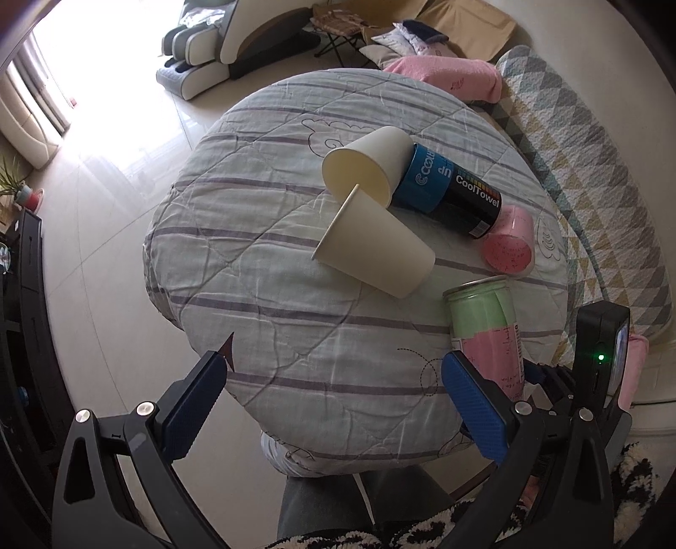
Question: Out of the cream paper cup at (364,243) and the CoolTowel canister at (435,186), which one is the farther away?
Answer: The CoolTowel canister.

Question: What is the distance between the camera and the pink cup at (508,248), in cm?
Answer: About 22.6 cm.

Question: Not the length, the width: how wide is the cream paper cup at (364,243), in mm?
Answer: About 56 mm.

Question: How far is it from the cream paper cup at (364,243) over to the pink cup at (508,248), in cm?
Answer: About 16.5 cm.

